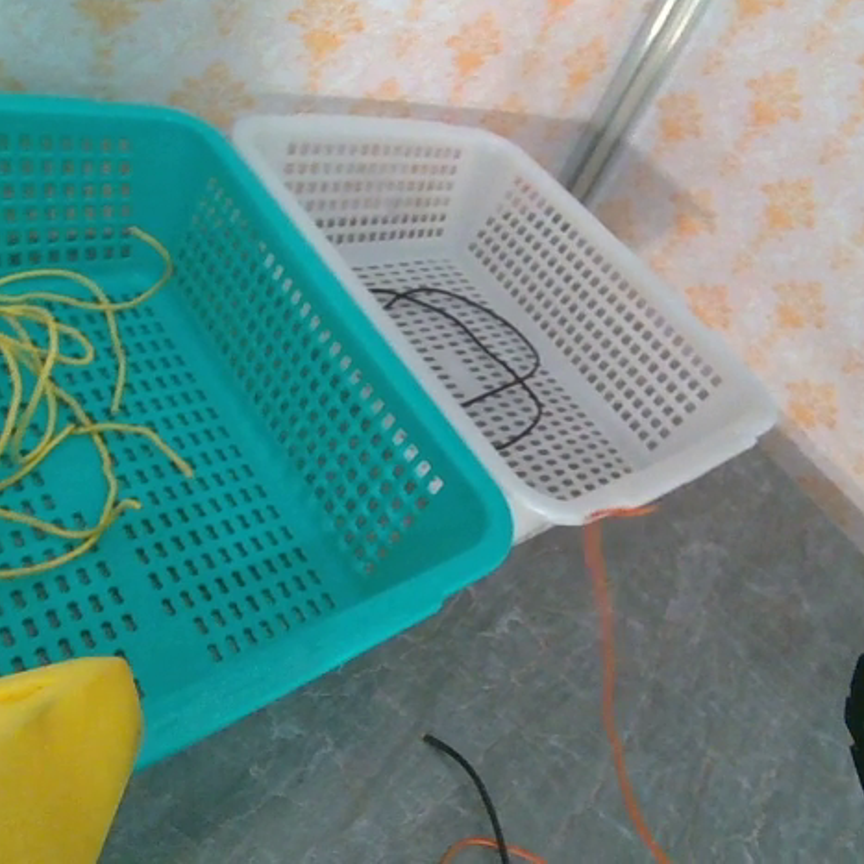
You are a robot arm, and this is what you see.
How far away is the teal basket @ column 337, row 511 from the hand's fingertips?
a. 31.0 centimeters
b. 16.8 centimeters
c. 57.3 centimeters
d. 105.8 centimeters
a
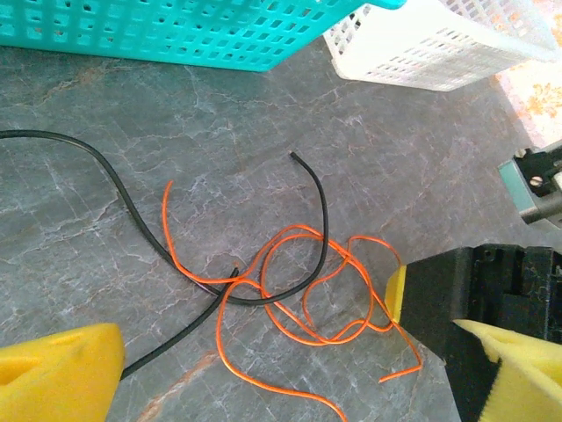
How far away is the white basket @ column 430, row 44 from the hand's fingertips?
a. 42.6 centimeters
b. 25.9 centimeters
b
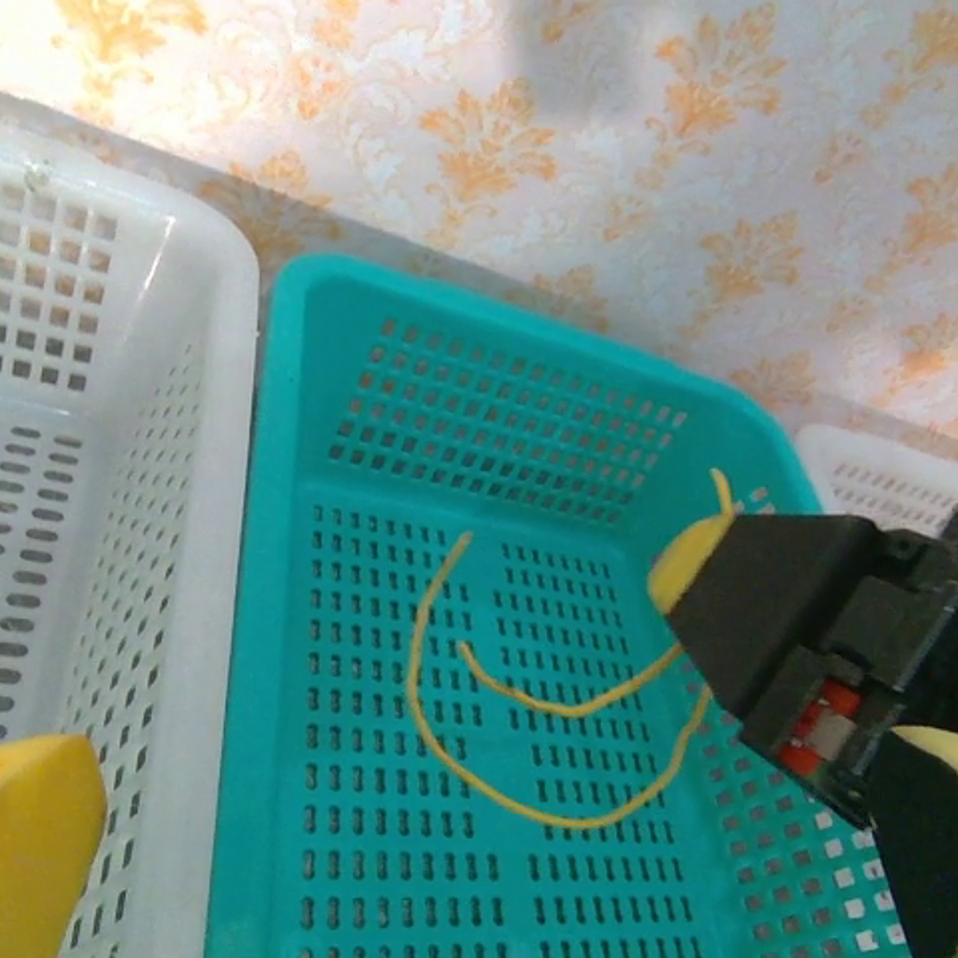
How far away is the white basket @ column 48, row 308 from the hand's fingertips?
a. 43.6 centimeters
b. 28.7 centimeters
b
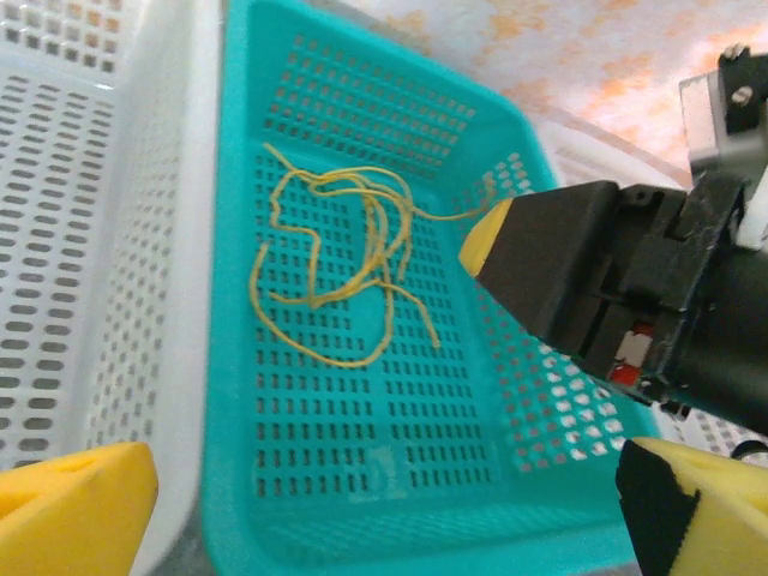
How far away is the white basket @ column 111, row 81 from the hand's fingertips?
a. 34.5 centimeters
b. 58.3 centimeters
a
